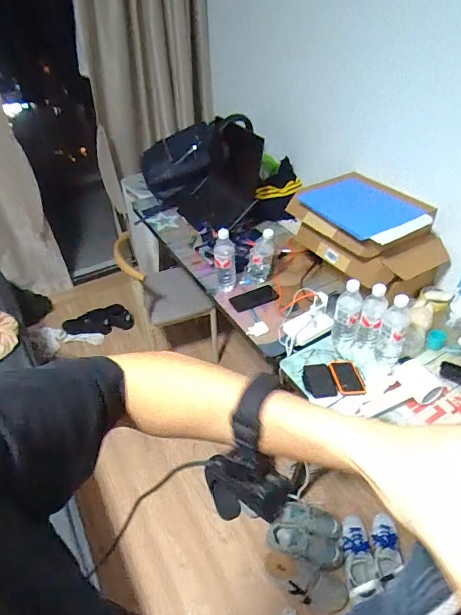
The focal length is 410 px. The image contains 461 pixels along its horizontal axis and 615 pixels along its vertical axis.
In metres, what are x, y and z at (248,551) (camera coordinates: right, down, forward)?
(0.062, 0.843, 1.411)

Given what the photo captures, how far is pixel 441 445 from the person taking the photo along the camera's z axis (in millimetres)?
247

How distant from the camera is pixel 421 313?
3.885 feet

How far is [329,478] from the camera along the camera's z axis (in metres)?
1.58

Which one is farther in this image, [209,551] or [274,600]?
[209,551]

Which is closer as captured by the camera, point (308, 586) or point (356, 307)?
point (356, 307)

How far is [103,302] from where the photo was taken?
8.163 ft

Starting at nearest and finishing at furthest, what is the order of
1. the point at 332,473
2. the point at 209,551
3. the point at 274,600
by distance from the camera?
the point at 274,600, the point at 209,551, the point at 332,473

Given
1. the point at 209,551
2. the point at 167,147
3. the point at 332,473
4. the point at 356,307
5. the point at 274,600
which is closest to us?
the point at 356,307

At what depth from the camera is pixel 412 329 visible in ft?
3.76

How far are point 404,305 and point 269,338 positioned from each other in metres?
0.41

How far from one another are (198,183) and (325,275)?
748 millimetres

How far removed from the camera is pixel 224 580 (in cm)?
136.3

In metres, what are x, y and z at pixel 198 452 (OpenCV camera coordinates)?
(-0.131, 0.596, 1.679)

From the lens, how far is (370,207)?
1.36 m

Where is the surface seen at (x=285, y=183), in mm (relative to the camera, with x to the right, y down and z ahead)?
(222, -502, 1654)

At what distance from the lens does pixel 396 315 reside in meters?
1.04

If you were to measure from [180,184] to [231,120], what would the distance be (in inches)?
16.91

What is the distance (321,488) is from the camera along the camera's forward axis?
1582 mm

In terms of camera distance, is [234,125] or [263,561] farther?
[234,125]

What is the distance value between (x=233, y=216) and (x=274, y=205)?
7.23 inches

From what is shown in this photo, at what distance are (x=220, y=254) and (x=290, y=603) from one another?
111.3cm

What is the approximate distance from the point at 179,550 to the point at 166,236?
45.61 inches
